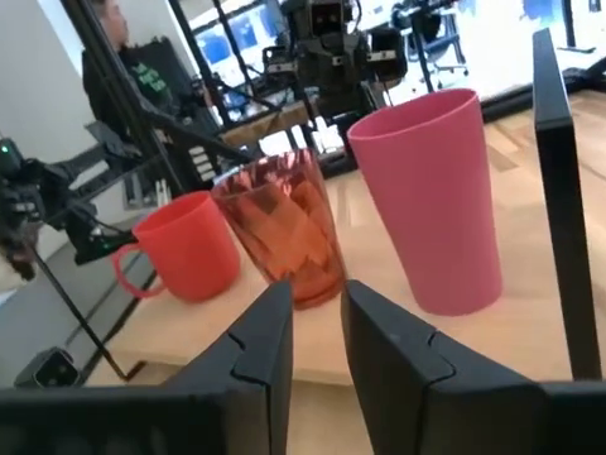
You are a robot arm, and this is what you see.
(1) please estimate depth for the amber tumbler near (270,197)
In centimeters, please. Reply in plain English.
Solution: The amber tumbler near (270,197) has a depth from the camera of 29.5 cm.
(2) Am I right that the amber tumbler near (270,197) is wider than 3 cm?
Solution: yes
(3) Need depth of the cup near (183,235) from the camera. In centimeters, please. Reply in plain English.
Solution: Relative to the camera, the cup near (183,235) sits at a depth of 39.1 cm.
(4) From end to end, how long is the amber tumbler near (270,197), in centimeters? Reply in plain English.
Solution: Physically, the amber tumbler near (270,197) is about 13.3 cm in length.
